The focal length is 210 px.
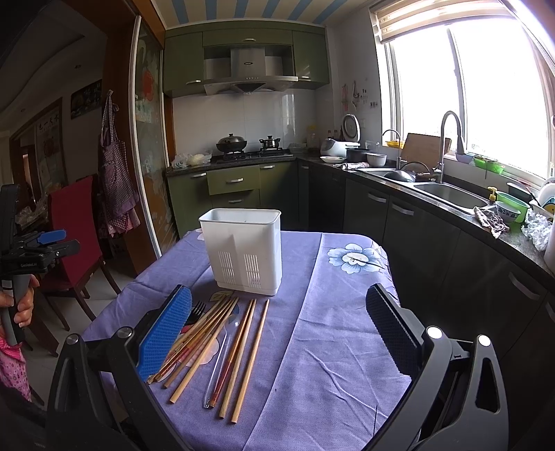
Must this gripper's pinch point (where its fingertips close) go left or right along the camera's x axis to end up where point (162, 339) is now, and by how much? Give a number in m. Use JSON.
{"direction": "left", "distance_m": 0.052}

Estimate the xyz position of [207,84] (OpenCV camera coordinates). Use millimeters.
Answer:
(-644, -1352, 1602)

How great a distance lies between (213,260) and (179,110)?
7.601ft

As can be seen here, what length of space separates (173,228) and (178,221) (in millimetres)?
91

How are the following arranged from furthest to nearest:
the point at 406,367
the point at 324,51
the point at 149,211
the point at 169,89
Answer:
the point at 324,51
the point at 169,89
the point at 149,211
the point at 406,367

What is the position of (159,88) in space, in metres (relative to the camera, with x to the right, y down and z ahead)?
(-1.138, -1.376, 1.528)

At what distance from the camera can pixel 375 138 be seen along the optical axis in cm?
157.6

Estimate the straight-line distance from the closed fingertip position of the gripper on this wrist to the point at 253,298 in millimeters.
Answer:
289

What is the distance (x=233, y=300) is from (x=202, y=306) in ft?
0.209

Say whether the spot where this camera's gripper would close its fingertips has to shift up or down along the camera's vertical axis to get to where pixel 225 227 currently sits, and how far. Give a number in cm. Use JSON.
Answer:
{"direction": "up", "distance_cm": 3.9}

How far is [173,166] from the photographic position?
191.4 cm

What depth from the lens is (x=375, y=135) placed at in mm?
1570

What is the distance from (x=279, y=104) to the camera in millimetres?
2235

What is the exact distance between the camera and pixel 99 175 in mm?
1071

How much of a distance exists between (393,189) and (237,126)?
196.0 centimetres

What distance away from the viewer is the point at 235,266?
0.391 m

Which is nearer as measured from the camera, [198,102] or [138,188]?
[138,188]

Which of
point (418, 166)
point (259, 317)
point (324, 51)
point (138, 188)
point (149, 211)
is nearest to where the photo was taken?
point (259, 317)

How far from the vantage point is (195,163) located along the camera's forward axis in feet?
6.430

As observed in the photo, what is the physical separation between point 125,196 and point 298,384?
4.876 ft

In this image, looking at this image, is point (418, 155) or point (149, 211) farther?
point (149, 211)

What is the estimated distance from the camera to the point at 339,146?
156.9cm

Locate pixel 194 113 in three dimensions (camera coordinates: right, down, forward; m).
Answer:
(-0.913, -1.297, 2.035)

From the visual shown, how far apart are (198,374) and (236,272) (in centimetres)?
20.4

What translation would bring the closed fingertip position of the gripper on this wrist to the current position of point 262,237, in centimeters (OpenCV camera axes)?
(-2.3, -2.3, 21.6)

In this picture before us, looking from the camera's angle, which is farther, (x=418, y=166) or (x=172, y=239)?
(x=172, y=239)

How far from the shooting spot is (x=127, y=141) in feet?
3.581
